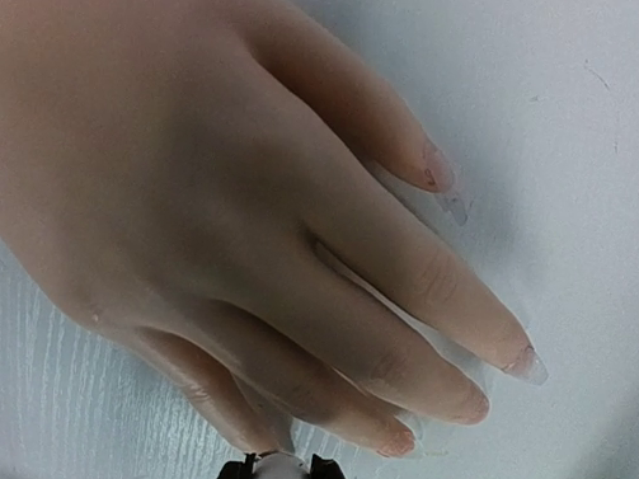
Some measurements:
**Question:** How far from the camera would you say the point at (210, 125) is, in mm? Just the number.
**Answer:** 77

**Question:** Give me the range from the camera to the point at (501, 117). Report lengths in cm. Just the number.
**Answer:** 12.0

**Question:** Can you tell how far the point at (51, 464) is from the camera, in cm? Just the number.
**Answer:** 11.3

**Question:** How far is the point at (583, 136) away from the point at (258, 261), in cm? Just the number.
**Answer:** 11.5

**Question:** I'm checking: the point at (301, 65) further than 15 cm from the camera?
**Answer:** no

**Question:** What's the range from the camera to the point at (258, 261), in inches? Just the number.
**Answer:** 3.2

